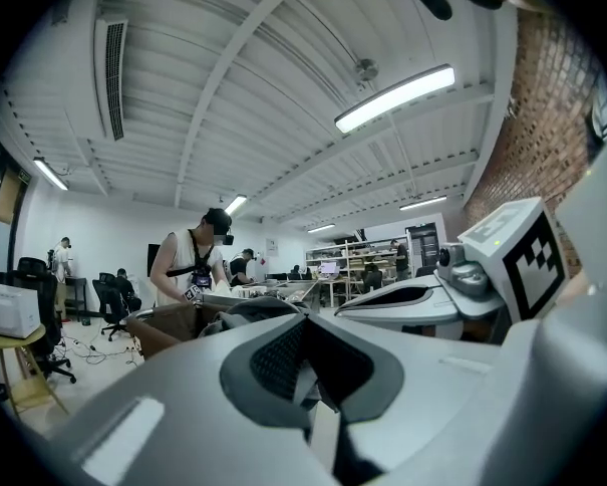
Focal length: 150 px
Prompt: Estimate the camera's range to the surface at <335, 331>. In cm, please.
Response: 7.7 cm

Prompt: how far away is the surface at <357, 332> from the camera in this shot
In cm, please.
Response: 7.4 cm

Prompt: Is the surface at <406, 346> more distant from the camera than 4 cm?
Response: yes

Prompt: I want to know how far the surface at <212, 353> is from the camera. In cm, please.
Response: 5.3 cm

